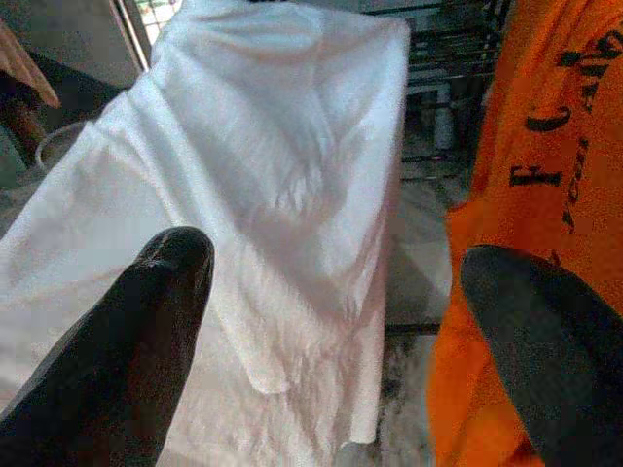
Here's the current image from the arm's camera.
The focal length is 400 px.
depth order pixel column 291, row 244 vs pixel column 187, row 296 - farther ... pixel column 291, row 244
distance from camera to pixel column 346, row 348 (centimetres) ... 35.2
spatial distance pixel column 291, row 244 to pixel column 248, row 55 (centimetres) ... 12.9
